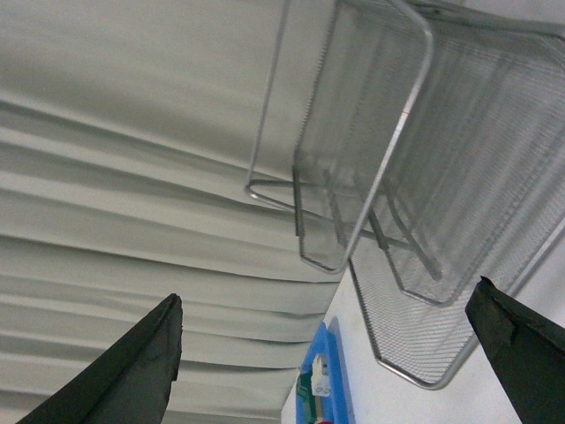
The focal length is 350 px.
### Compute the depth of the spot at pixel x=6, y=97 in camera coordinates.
It's 53.9 cm away.

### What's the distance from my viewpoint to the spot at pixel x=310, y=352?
Depth: 84.4 cm.

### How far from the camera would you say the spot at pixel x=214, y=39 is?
About 52.8 cm.

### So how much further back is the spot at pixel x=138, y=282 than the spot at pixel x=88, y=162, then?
About 15.2 cm further away.

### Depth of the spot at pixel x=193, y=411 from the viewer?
The spot at pixel x=193, y=411 sits about 104.2 cm away.

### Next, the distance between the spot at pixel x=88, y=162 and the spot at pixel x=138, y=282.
It's about 27.9 cm.

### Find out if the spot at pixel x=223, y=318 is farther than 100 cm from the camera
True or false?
false

